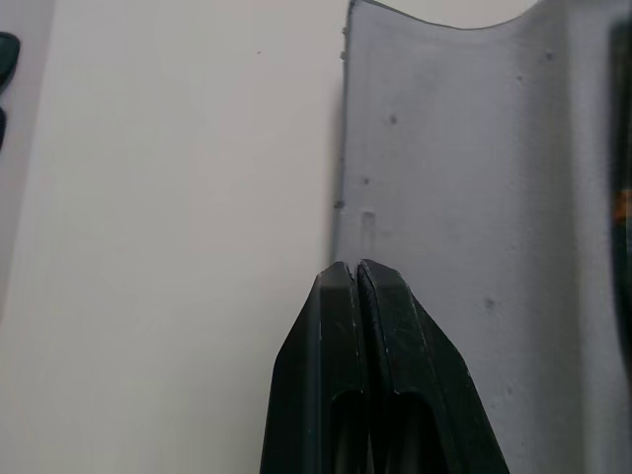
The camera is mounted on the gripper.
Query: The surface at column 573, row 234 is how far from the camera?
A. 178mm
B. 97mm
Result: B.
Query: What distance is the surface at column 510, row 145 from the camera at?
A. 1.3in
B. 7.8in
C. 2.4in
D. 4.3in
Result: D.
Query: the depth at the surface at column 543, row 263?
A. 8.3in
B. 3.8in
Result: B.
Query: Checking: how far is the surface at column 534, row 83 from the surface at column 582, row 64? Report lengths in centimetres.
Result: 1.2cm
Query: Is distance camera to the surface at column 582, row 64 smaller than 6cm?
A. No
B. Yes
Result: A.
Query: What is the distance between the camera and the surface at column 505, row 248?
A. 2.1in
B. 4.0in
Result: B.
